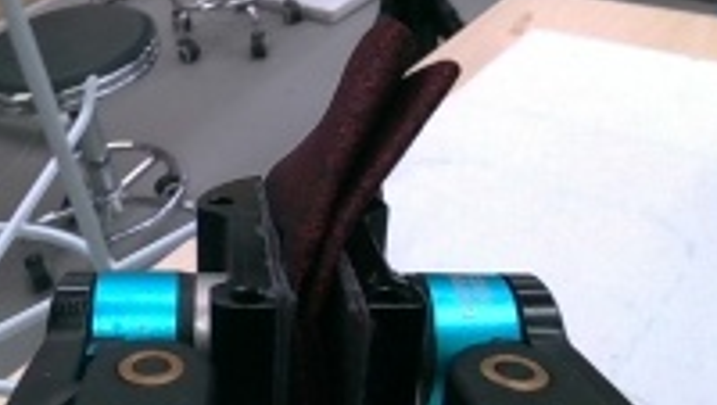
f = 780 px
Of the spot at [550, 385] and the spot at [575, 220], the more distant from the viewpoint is the spot at [575, 220].
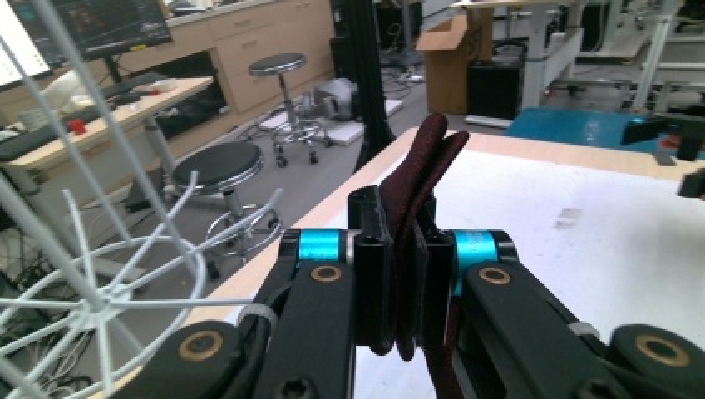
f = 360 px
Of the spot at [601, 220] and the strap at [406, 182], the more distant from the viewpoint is the spot at [601, 220].
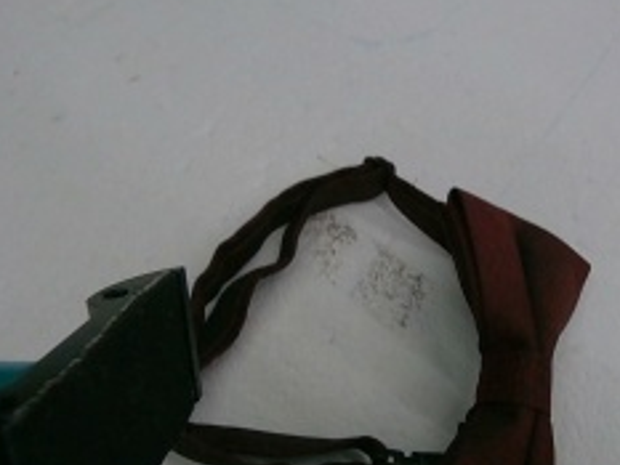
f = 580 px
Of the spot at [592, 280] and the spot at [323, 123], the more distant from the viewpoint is the spot at [323, 123].
